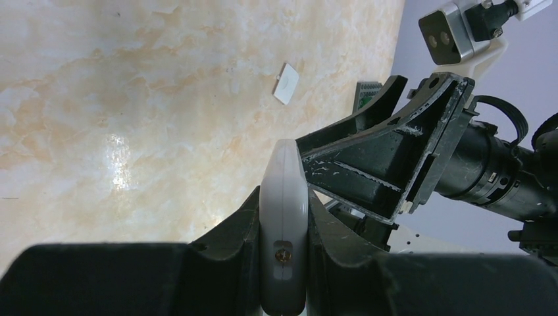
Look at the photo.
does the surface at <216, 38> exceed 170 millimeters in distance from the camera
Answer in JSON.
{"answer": true}

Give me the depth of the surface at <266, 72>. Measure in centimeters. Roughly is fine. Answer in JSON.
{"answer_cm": 36}

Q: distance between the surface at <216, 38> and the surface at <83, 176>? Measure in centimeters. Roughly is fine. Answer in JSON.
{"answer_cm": 18}

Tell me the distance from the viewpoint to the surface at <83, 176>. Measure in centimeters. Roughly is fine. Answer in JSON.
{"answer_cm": 22}

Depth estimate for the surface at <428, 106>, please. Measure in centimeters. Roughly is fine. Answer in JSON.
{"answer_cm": 17}

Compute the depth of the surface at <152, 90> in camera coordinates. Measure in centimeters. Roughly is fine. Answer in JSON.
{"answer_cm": 25}

